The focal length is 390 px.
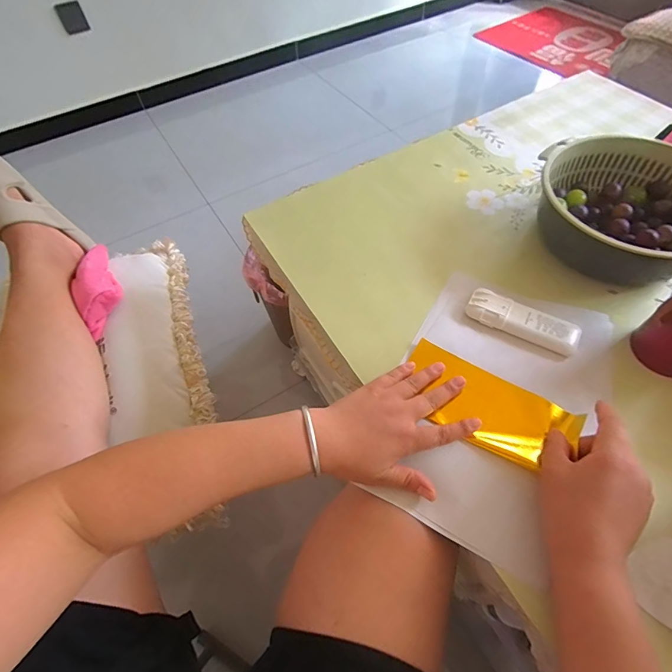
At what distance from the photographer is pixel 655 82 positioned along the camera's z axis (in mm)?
1039

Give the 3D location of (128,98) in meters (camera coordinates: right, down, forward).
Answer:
(-0.932, -1.064, 1.742)

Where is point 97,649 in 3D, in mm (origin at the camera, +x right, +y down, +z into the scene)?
(-238, 312, 387)

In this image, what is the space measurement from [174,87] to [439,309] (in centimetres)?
199.7

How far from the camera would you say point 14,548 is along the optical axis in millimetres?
249

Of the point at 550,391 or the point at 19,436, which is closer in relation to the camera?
the point at 550,391

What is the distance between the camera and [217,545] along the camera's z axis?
2.873 feet

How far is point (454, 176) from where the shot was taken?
0.625 m

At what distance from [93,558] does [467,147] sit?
74.6 cm

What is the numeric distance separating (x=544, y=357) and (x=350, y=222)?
0.317 metres

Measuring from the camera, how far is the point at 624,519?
0.302 m

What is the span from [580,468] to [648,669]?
129 mm

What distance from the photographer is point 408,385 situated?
40.8cm

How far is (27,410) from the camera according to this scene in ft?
1.635

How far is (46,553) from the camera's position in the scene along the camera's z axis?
0.263 meters

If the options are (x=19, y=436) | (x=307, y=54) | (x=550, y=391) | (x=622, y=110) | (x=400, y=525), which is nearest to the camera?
(x=400, y=525)

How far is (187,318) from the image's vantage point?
0.705 meters

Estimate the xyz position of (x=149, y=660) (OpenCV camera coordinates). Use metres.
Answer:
(-0.206, 0.357, 0.428)

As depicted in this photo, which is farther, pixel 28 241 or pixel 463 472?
pixel 28 241

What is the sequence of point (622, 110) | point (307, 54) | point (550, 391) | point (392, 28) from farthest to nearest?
point (392, 28) > point (307, 54) > point (622, 110) > point (550, 391)

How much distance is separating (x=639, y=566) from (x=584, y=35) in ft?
8.906

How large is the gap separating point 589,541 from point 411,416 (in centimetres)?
16.5

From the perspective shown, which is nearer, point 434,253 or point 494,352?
point 494,352
